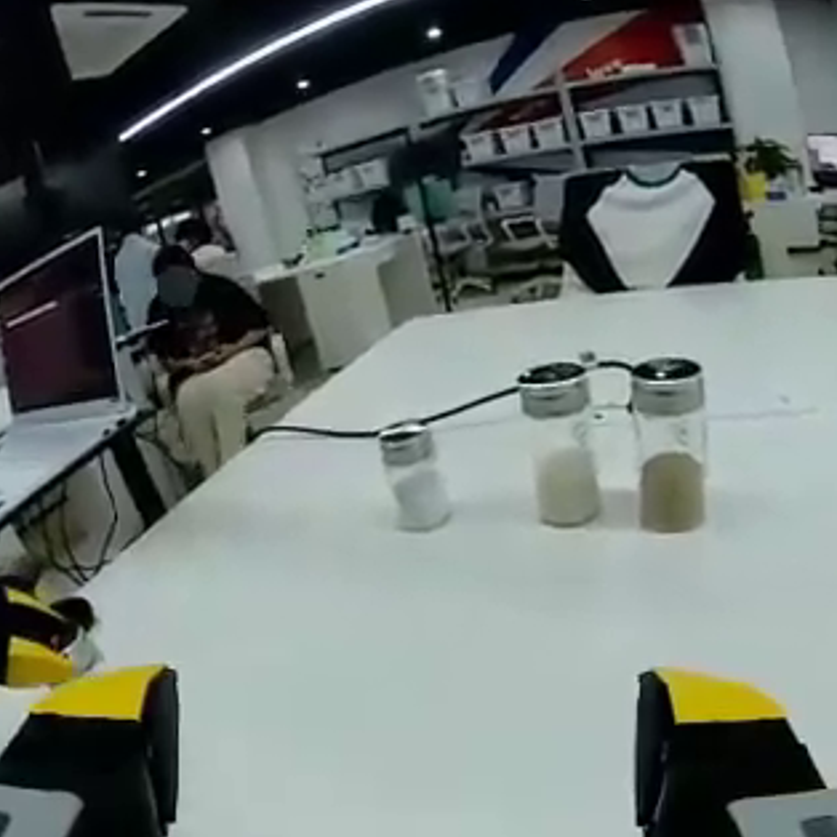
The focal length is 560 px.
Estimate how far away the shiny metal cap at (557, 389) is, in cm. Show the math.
True size ≈ 5.0 cm
Edges: (522, 394), (588, 386)
Size in pixels = √((588 - 522)² + (394 - 386)²) = 66 px
Depth = focal length × true size / size in pixels = 560 × 5.0 / 66 = 42.4 cm
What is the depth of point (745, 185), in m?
2.45
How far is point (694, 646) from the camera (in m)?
0.29
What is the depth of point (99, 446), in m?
0.61
